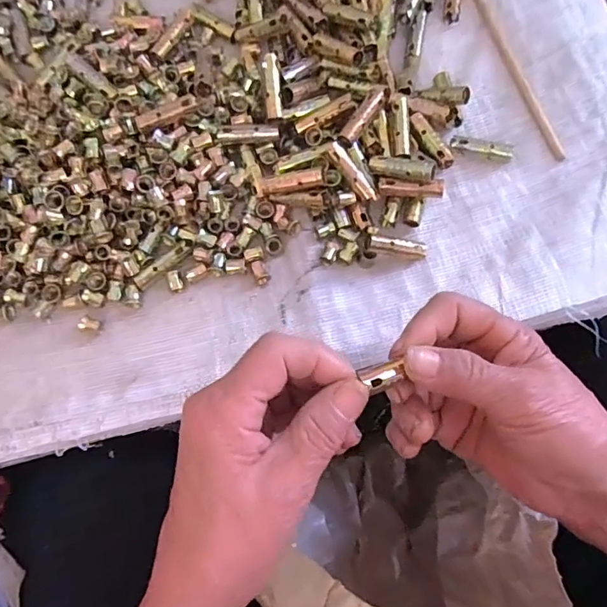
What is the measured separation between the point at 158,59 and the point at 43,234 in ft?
0.483

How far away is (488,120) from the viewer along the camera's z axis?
0.338 m

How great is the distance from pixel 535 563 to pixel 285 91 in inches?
14.01

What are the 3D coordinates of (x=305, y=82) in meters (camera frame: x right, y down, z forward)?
(0.001, -0.150, 0.326)

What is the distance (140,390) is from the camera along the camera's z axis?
292mm

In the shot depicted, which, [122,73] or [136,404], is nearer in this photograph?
[136,404]

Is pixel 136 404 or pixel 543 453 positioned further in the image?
pixel 136 404

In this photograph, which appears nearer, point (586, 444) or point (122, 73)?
point (586, 444)

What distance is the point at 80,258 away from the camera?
30.4cm

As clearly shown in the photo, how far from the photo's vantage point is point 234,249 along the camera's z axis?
310 mm

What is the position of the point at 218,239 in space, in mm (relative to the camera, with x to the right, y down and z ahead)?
(-55, -41, 312)

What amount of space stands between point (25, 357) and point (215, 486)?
7.28 inches

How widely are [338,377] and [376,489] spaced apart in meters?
0.352

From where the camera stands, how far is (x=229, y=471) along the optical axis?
7.67 inches

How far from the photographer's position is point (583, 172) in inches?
12.43

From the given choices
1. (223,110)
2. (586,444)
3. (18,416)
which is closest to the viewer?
(586,444)

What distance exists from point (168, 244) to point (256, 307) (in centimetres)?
7.2

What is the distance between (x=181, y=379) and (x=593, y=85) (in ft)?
1.108

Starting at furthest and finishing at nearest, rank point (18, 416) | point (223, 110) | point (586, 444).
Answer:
point (223, 110) > point (18, 416) > point (586, 444)

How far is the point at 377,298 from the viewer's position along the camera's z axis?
0.309 metres

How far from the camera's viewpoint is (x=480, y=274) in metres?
0.309

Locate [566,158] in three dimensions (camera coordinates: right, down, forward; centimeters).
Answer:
(17.5, -9.7, 32.2)

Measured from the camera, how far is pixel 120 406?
0.289m
